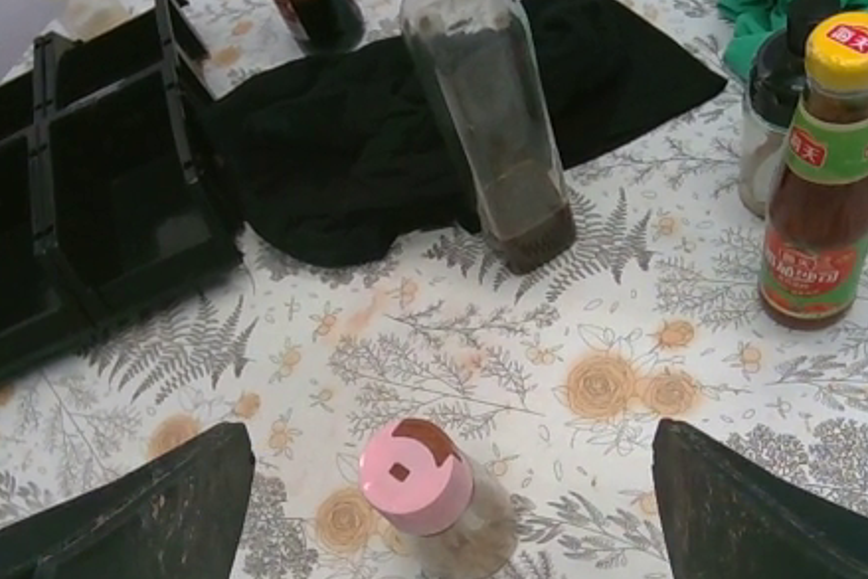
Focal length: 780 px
Input: After rotating the image 360 degrees, does the pink-lidded shaker seen at (441,498) appear to the left of the yellow lid seen at (855,44)?
Output: Yes
Input: Copying the photo's arrangement of the yellow lid seen at (855,44) and the pink-lidded shaker seen at (441,498) onto a shelf, which side would the pink-lidded shaker seen at (441,498) occupy, right or left?
Output: Left
